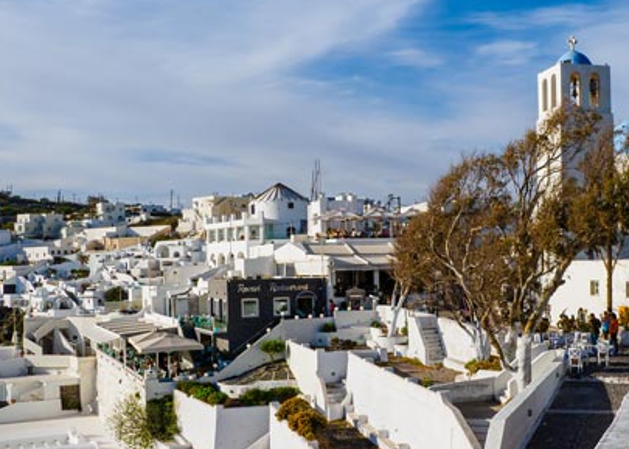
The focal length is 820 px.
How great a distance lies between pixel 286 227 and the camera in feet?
195

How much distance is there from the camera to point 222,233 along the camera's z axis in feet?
208

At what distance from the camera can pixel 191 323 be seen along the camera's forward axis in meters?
36.7

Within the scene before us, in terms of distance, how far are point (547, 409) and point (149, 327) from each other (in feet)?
83.0

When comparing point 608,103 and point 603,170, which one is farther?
point 608,103

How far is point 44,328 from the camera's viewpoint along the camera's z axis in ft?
159

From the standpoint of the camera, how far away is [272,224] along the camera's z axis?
59.0m

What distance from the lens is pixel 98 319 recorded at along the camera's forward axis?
4489cm

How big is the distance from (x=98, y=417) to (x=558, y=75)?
2388 centimetres

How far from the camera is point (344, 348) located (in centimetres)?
2944

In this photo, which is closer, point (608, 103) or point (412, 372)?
point (412, 372)

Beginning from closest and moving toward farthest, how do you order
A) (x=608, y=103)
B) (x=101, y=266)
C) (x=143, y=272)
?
(x=608, y=103)
(x=143, y=272)
(x=101, y=266)

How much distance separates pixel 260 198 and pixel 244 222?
12.4ft

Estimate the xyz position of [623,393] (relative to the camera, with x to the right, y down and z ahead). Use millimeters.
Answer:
(5930, 3253, 15310)

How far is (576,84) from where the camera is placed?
32.9 m

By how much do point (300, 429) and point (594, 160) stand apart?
12075 millimetres

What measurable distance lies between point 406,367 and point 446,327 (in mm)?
2704

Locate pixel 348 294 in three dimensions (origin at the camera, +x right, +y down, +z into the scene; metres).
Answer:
(1.55, 3.14, 36.91)

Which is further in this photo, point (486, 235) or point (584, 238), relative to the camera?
point (486, 235)

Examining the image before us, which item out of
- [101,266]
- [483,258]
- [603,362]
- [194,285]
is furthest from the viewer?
[101,266]

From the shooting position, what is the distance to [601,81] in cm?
3316

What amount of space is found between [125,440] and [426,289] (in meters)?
13.1

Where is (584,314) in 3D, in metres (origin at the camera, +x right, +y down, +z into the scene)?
(9.72, 3.24, 28.89)
